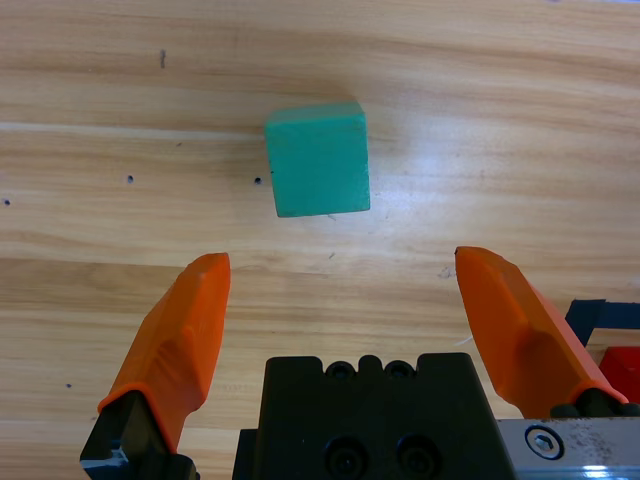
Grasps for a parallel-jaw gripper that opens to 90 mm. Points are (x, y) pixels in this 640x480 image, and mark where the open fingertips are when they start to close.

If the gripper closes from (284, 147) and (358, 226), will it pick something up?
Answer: No

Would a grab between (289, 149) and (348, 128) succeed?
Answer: No

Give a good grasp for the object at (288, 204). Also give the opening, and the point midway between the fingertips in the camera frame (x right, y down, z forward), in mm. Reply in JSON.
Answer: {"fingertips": [[254, 157], [386, 145]], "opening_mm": 62, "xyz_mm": [0, -43, 186]}

